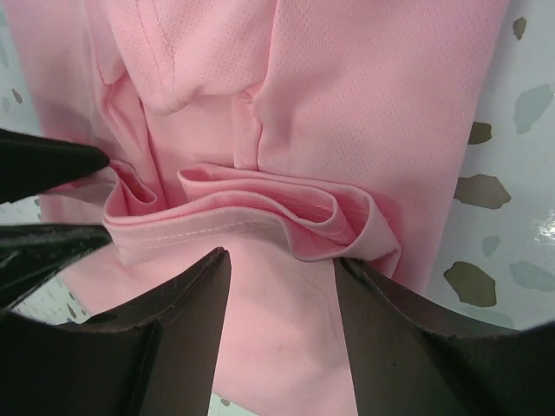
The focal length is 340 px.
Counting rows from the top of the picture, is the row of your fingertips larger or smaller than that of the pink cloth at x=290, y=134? larger
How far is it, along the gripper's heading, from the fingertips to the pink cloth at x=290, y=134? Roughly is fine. 0.03 m
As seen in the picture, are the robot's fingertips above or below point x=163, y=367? above
